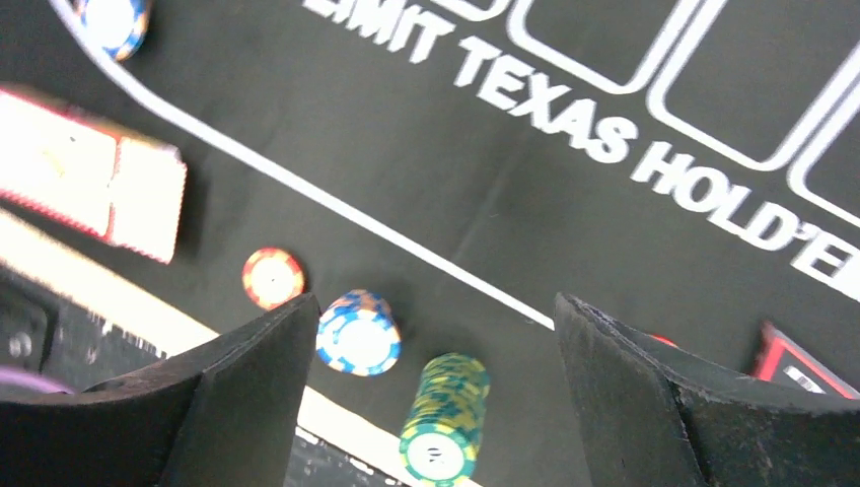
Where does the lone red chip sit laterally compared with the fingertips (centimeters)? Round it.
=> left by 10 cm
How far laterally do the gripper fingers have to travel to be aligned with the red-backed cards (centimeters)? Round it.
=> left by 20 cm
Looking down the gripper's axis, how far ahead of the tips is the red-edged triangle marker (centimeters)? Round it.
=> about 3 cm
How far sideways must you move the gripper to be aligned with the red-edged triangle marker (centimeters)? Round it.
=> right by 20 cm
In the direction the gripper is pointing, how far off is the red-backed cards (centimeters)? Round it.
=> about 13 cm
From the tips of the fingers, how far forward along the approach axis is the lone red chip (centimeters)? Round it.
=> about 9 cm
